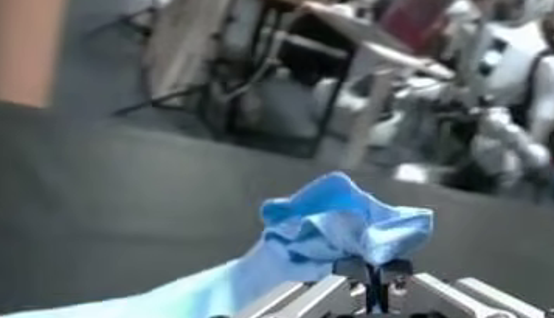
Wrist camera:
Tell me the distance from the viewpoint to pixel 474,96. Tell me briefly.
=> Approximately 2.00 m.
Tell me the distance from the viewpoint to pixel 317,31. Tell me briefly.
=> Approximately 3.95 m.
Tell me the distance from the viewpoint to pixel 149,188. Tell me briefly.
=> Approximately 0.50 m.
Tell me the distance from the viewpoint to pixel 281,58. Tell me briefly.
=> Approximately 4.05 m.
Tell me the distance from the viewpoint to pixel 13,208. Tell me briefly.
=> Approximately 0.42 m.
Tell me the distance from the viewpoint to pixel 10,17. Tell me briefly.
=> Approximately 1.57 m.
